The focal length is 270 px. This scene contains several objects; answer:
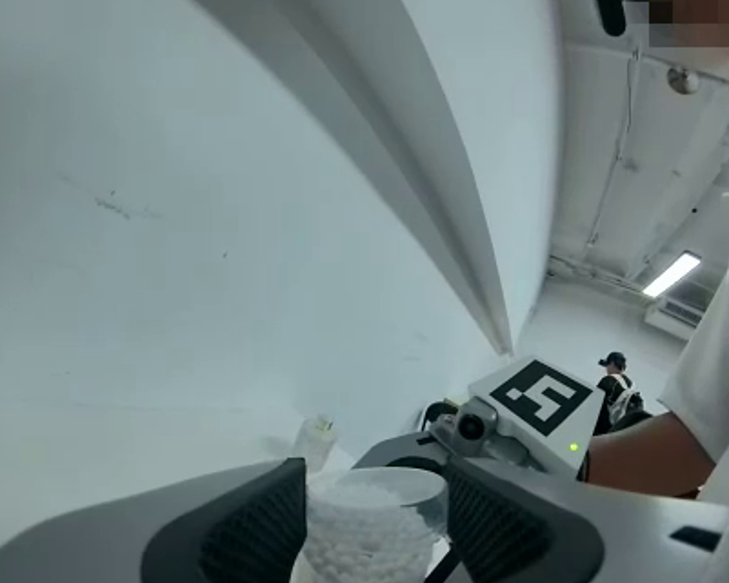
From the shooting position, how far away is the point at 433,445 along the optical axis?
0.555 ft

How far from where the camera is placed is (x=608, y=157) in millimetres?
1843

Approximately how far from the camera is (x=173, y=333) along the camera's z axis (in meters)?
0.379

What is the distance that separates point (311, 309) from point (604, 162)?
2902 millimetres

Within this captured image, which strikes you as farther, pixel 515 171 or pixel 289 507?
pixel 515 171

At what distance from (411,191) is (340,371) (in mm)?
558

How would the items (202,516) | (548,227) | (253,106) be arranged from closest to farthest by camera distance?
(202,516)
(253,106)
(548,227)

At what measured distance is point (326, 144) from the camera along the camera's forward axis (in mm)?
504

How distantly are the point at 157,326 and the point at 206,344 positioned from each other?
0.300 feet

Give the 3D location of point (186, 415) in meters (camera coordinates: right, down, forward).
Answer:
(-0.310, 0.207, 0.399)

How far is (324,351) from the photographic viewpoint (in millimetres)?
680

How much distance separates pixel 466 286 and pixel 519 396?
4.398 feet

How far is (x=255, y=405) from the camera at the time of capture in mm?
543

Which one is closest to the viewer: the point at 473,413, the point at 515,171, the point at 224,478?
the point at 224,478

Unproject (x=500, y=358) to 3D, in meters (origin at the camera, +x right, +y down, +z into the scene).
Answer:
(2.062, 0.991, 3.792)

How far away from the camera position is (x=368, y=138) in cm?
58.1

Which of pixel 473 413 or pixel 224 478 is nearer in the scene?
pixel 224 478

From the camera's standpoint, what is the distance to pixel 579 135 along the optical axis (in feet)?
6.072

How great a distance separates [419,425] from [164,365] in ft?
5.228

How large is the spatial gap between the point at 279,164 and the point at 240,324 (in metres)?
0.288

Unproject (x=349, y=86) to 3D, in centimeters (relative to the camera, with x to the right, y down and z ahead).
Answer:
(-3.1, -41.7, 49.5)

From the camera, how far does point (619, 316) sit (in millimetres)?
3374

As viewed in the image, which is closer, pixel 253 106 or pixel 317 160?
pixel 253 106
